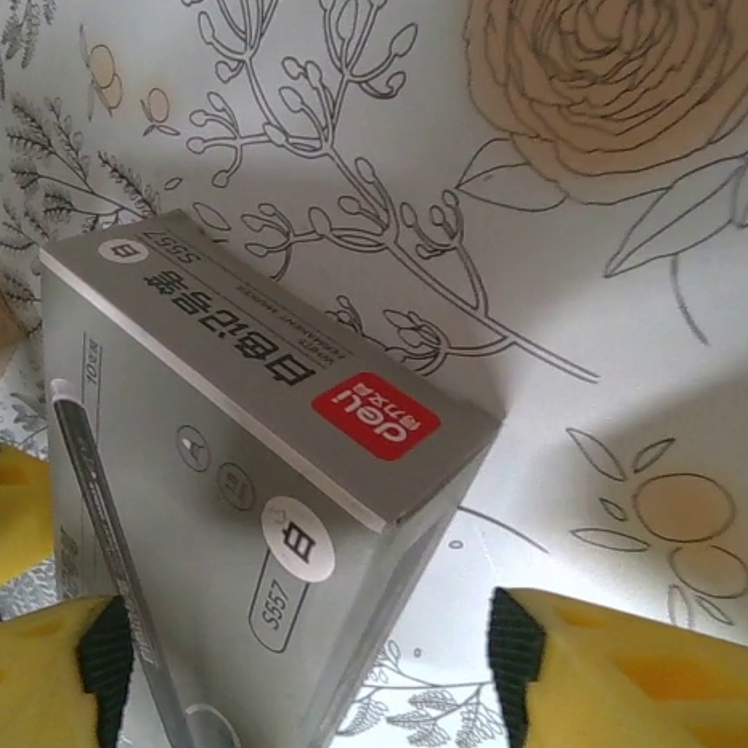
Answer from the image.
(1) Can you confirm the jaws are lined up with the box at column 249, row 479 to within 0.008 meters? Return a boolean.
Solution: False
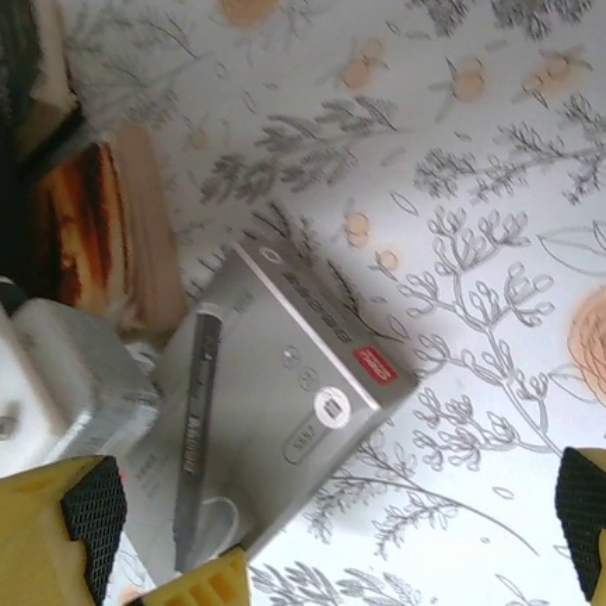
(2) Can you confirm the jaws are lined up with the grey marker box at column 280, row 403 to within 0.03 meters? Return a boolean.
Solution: False
